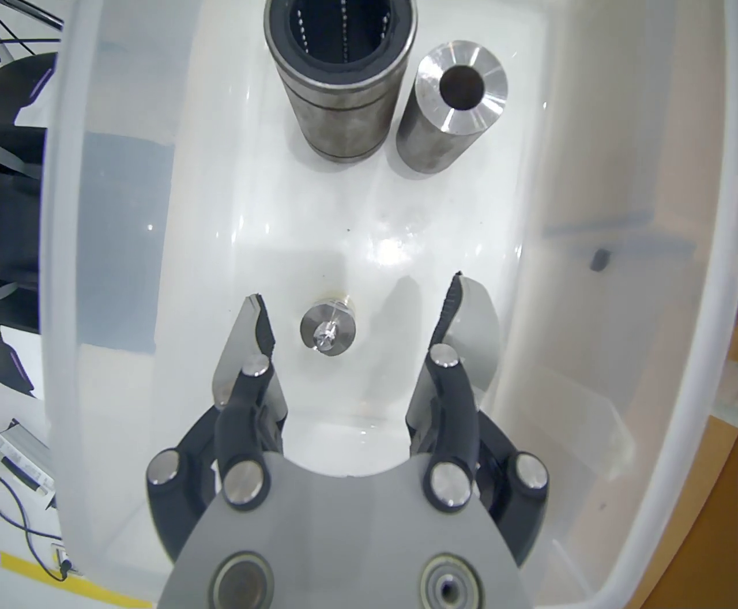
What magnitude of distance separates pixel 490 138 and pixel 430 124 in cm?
7.3

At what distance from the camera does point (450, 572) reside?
4.6 centimetres

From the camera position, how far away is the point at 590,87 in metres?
0.12

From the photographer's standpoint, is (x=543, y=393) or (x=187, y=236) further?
(x=187, y=236)

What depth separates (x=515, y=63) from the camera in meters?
0.15

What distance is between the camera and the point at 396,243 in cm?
16.5

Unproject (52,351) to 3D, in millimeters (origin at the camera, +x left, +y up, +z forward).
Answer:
(84, -15, 72)

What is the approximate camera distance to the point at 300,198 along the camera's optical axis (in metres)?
0.16

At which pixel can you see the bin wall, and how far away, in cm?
(576,230), 12.8 cm

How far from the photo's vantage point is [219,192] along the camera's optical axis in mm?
161

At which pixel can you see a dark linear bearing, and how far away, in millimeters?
(340,75), 89 millimeters

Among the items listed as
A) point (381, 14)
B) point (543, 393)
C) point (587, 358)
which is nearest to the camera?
point (381, 14)

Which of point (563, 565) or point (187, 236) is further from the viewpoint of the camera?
point (187, 236)

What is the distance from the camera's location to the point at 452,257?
0.17m

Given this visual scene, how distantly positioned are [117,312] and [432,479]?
0.20 meters

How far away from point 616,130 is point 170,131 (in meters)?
0.23

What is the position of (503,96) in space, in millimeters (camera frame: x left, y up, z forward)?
(-59, 81, 105)

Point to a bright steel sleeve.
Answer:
(450, 109)

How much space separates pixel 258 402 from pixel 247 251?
0.11m

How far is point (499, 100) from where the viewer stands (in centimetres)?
10.5

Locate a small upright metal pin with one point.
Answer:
(328,333)
